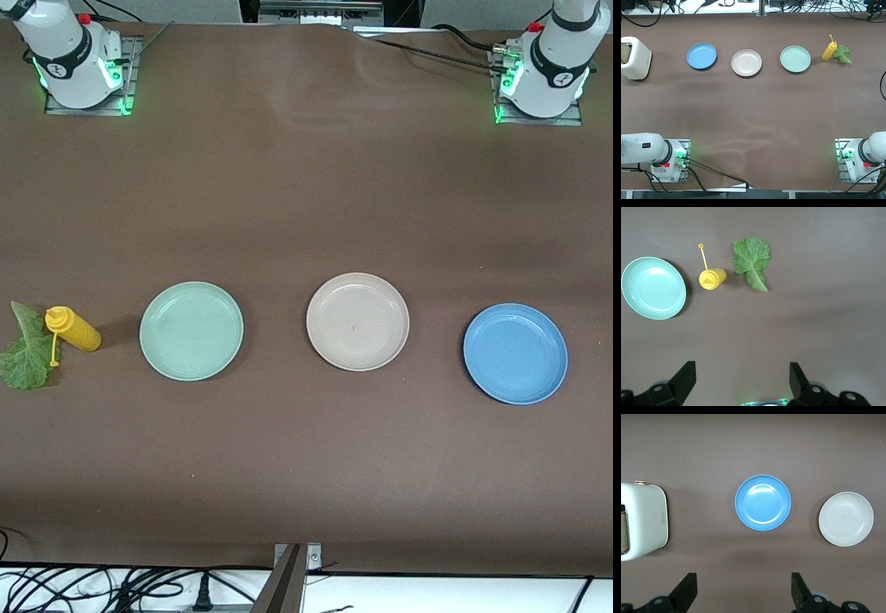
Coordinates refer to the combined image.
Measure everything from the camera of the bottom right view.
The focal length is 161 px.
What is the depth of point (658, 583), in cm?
62.6
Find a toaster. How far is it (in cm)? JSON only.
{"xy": [643, 521], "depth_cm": 46.1}
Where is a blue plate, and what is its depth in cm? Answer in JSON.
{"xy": [763, 502], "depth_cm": 58.5}
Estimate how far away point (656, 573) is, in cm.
62.2
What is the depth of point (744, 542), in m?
0.608
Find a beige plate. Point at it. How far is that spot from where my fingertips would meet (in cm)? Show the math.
Where the fingertips would meet: at (744, 575), depth ≈ 16.4 cm
Beige plate: at (845, 519), depth ≈ 59.0 cm
Ahead = object depth − fingertip depth = 59.0 − 16.4 = 42.6 cm
Right of the fingertips ≈ 34.8 cm
Down from the fingertips ≈ -4.8 cm
Straight-line distance = √(ahead² + right² + down²) = √(42.6² + 34.8² + (-4.8)²) = 55.2 cm
